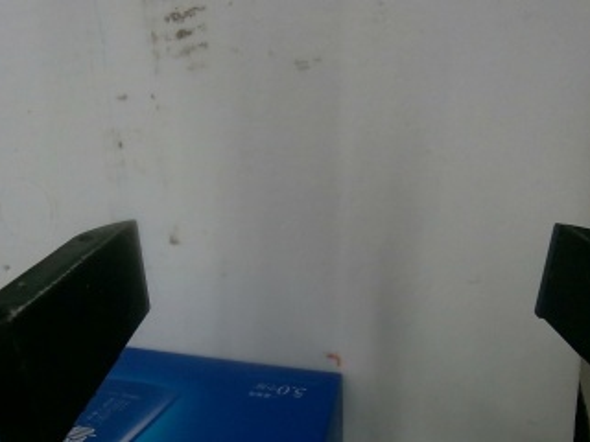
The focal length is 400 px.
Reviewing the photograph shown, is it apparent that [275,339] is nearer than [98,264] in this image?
No

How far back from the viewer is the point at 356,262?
0.249 metres

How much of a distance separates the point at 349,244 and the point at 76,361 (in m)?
0.192

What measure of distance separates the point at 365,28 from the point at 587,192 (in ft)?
0.496

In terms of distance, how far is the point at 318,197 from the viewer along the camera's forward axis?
0.816ft

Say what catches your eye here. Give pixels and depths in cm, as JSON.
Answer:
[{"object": "blue box", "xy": [214, 398], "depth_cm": 23.4}]

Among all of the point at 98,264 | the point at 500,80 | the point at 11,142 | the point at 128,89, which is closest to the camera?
the point at 98,264

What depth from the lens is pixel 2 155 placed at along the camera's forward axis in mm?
302

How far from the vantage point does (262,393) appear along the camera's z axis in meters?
0.240

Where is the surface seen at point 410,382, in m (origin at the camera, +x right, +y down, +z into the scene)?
(0.074, 0.103, 0.253)

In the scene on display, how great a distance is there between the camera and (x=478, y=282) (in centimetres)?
23.3

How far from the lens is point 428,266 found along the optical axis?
239 millimetres

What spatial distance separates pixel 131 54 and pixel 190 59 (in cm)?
4.3

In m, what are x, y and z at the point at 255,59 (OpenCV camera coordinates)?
(-0.024, -0.099, 0.244)

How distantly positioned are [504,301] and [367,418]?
117 millimetres

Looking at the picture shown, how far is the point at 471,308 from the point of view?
0.776ft

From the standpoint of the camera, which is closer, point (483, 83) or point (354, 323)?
point (483, 83)

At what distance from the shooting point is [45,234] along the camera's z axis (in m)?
0.305
